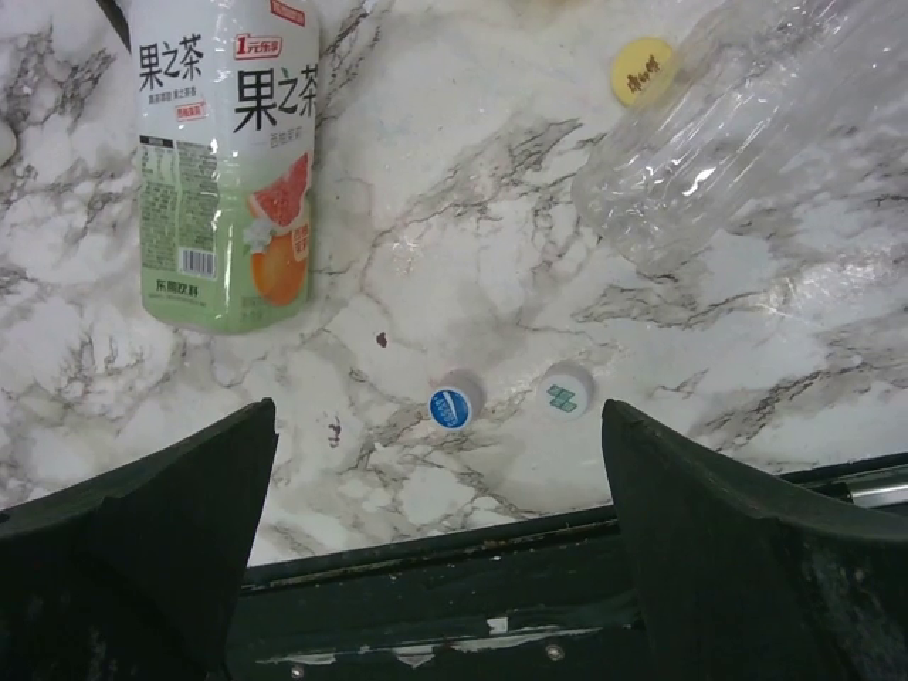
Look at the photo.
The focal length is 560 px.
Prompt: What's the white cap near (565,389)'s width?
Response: About 2.9 cm

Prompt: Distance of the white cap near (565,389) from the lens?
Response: About 30.8 cm

